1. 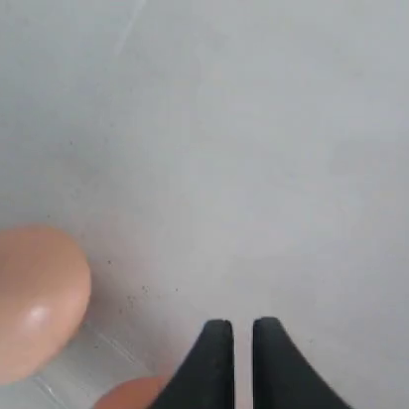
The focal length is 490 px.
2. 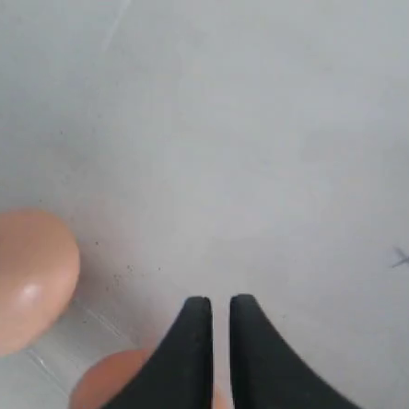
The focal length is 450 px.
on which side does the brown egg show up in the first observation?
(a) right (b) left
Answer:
b
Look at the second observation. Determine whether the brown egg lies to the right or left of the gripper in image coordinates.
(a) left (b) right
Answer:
a
